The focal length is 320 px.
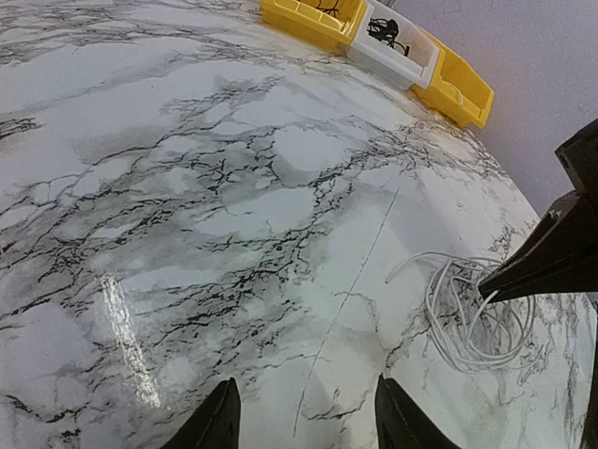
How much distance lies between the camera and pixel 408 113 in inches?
13.88

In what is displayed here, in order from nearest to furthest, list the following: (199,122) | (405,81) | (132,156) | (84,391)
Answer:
1. (84,391)
2. (132,156)
3. (199,122)
4. (405,81)

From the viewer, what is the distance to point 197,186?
5.97 inches

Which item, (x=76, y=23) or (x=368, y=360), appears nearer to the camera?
(x=368, y=360)

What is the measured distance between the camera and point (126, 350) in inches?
3.74

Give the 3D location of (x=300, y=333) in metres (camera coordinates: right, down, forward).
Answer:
(0.001, 0.046, 0.130)

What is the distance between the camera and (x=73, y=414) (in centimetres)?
7.3

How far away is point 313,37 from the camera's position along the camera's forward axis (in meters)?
0.349

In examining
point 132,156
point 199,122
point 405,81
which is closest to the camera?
point 132,156

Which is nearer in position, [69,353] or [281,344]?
[69,353]

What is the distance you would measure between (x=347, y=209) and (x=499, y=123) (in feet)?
1.519

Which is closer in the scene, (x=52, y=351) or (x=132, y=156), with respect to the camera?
(x=52, y=351)

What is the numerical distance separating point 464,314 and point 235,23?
0.359 meters

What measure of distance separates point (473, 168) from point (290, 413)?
356mm

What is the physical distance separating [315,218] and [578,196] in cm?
14.2

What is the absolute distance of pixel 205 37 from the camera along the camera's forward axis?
254 mm

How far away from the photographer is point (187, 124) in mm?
175

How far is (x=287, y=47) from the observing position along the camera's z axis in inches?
12.42

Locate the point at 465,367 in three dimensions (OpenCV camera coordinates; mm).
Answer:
(99, 84, 157)

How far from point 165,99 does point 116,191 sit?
3.24 inches

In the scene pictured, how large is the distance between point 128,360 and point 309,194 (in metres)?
0.129

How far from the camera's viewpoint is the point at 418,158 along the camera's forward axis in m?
0.284

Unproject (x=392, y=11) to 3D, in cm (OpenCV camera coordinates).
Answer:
(15.5, -35.8, 43.7)
